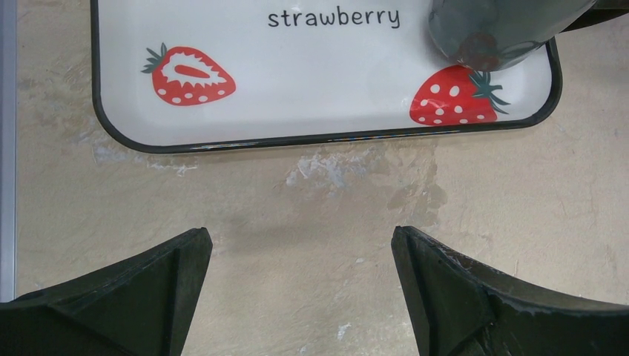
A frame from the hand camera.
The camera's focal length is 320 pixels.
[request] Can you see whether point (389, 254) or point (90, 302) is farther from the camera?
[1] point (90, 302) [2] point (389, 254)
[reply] 2
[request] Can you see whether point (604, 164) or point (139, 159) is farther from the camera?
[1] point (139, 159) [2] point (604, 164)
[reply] 2
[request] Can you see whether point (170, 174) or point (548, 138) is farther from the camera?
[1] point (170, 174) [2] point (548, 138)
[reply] 2
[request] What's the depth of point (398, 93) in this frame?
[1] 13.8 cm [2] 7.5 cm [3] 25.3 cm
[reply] 3
